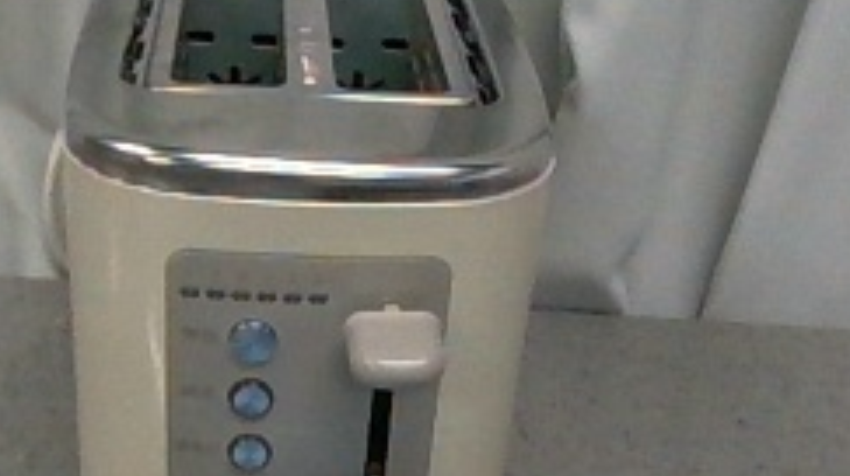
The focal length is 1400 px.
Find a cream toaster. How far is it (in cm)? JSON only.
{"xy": [306, 134], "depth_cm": 40.9}
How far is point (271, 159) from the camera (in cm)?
39.8
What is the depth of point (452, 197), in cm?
40.5
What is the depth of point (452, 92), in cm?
44.6
